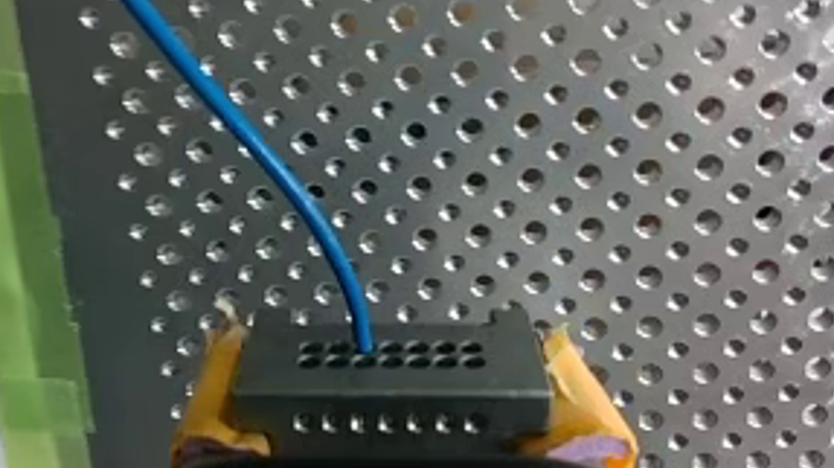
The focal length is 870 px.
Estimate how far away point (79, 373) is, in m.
0.366
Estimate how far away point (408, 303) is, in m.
0.337
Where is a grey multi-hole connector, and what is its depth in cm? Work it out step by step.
Position in the image: (443, 396)
Opposite edges: (236, 383), (547, 383)
Apparent size = 547 - 236 = 311 px
Physical size ≈ 4.0 cm
Depth = focal length × physical size / apparent size = 870 × 4.0 / 311 = 11.2 cm
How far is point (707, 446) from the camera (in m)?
0.343
